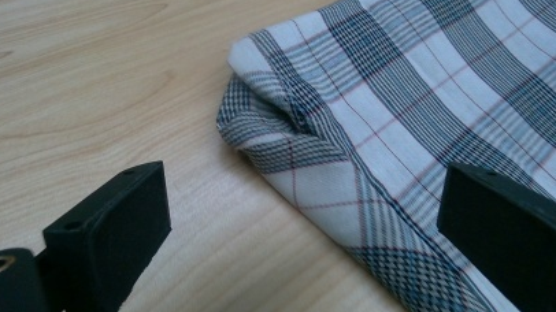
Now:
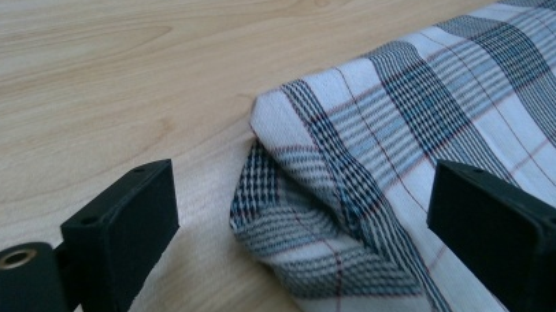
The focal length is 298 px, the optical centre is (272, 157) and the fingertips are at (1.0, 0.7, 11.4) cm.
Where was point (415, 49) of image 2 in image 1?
[358, 2]
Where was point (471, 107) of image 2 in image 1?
[403, 43]
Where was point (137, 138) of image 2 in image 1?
[149, 85]
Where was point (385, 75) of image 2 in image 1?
[331, 23]
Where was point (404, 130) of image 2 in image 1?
[346, 62]
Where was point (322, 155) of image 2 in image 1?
[278, 76]
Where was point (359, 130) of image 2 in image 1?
[310, 63]
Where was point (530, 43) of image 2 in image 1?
out of view
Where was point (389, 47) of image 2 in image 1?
[336, 1]
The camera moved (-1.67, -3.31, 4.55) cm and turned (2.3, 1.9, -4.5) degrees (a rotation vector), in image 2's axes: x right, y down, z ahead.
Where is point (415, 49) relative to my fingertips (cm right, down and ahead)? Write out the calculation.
Match in image 1: (358, 2)
Lens distortion: small
Corrected for the turn = (358, 2) rotated by (-2.3, -1.9, 4.5) degrees = (357, 25)
Parallax in x = 357 − 415 = -58 px
Pixels from centre = 357 − 272 = 85 px
Depth = (focal length × move right − pixels from centre × move ahead) ÷ parallax = (298 × (-1.67) − 85 × 4.55) ÷ (-58) = (-497.66 − 386.75) ÷ (-58) = -884.41 ÷ (-58) = 15.2 cm
Right of the camera = (x − centre x) × depth ÷ focal length = (415 − 272) × 15.2 ÷ 298 = 7.3 cm
Down from the camera = (y − centre y) × depth ÷ focal length = (49 − 157) × 15.2 ÷ 298 = -5.5 cm
From the fingertips = (right, down, depth) − fingertips = (7.3, -5.5, 15.2) − (1.0, 0.7, 11.4) = (6.3, -6.2, 3.8) cm
Between the fingers? no
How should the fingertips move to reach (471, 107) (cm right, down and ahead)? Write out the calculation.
Match in image 1: (403, 43)
Lens distortion: small
Corrected for the turn = (403, 43) rotated by (-2.3, -1.9, 4.5) degrees = (397, 68)
Parallax in x = 397 − 471 = -74 px
Pixels from centre = 397 − 272 = 125 px
Depth = (focal length × move right − pixels from centre × move ahead) ÷ parallax = (298 × (-1.67) − 125 × 4.55) ÷ (-74) = (-497.66 − 568.75) ÷ (-74) = -1066.41 ÷ (-74) = 14.4 cm
Right of the camera = (x − centre x) × depth ÷ focal length = (471 − 272) × 14.4 ÷ 298 = 9.6 cm
Down from the camera = (y − centre y) × depth ÷ focal length = (107 − 157) × 14.4 ÷ 298 = -2.4 cm
From the fingertips = (right, down, depth) − fingertips = (9.6, -2.4, 14.4) − (1.0, 0.7, 11.4) = (8.6, -3.1, 3.0) cm
Between the fingers? no
